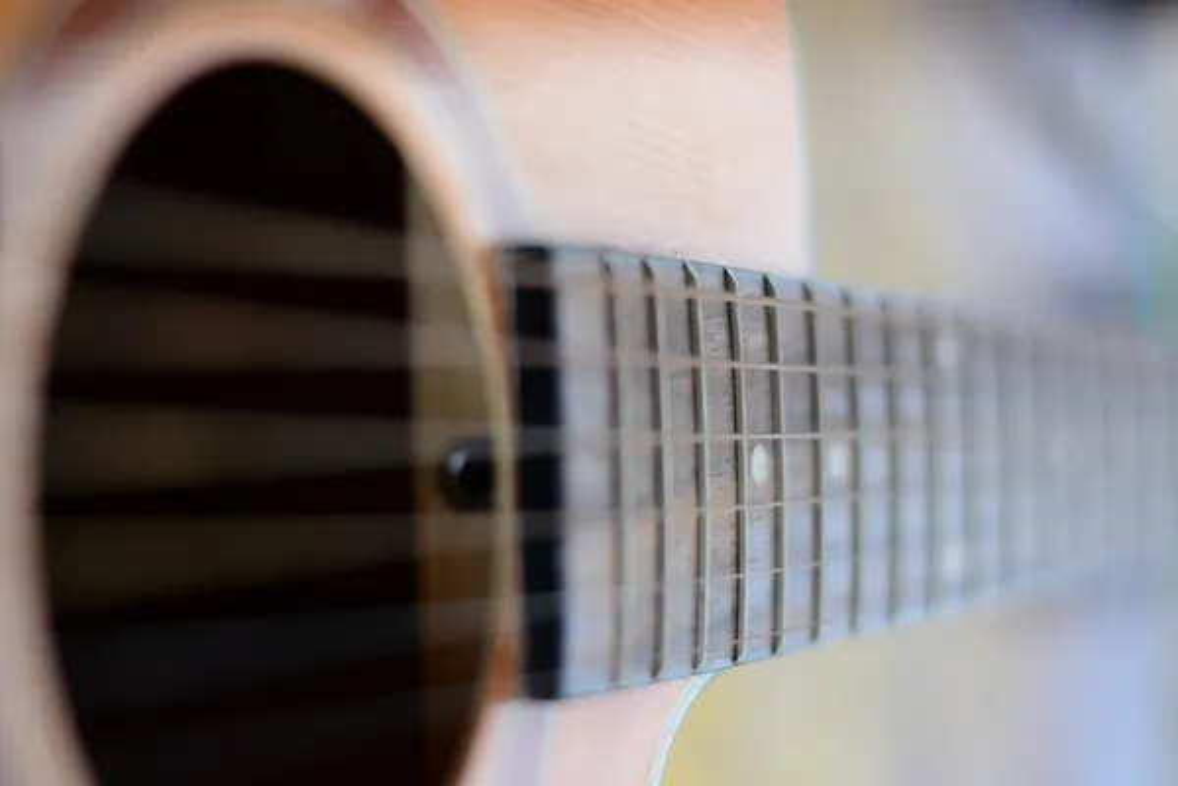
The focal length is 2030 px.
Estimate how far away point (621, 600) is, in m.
0.267
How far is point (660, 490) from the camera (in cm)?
27.1
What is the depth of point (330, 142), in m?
0.291
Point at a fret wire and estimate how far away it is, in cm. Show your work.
Position in the image: (621, 474)
Endpoints: (605, 262), (621, 682)
Size in pixels = √((621 - 605)² + (682 - 262)²) = 420 px
Actual size ≈ 5.5 cm
Distance = focal length · actual size / size in pixels = 2030 · 5.5 / 420 = 26.6 cm
